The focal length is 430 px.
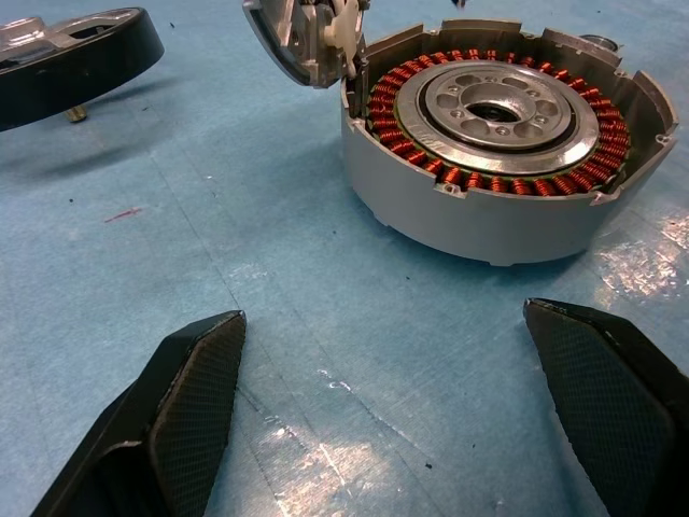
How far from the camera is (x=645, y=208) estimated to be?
0.453 feet

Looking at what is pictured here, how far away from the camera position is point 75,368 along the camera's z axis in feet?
0.340

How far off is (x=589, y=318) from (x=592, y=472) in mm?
28

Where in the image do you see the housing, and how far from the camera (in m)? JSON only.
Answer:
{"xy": [507, 120], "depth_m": 0.128}

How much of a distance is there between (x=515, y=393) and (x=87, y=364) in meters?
0.104

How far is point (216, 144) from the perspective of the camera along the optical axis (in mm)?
159

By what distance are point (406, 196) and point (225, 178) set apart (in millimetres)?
71

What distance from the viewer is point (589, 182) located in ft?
0.349

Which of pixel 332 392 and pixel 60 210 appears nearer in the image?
pixel 332 392

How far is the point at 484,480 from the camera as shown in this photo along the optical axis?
3.39 inches

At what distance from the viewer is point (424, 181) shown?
100 mm

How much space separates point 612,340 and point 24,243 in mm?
156

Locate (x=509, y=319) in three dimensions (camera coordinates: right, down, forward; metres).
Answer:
(0.044, 0.016, 0.112)

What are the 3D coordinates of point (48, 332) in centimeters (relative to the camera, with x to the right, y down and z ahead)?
(-7.8, 1.9, 11.0)

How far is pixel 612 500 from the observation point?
0.071 metres

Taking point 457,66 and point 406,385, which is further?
point 457,66

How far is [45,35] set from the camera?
148mm

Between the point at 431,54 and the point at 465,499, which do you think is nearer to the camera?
the point at 465,499
